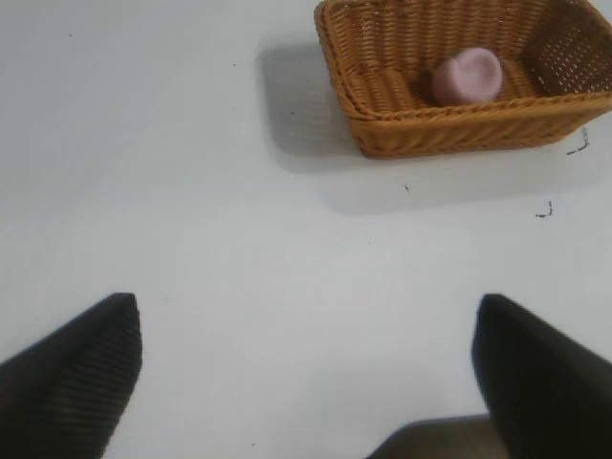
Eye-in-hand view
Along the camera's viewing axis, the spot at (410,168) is 43.4 cm out.
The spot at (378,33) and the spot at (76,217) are 32.1 cm apart.
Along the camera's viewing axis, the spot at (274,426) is 30.9 cm out.
